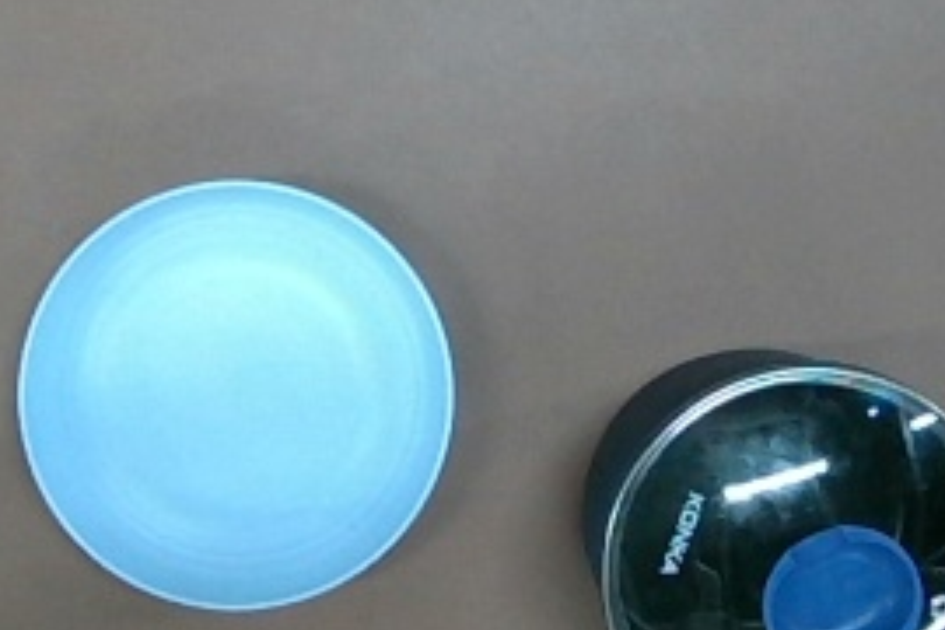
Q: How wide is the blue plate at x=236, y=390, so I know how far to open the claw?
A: Roughly 20.0 centimeters.
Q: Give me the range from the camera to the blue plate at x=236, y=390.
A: Roughly 63.2 centimeters.
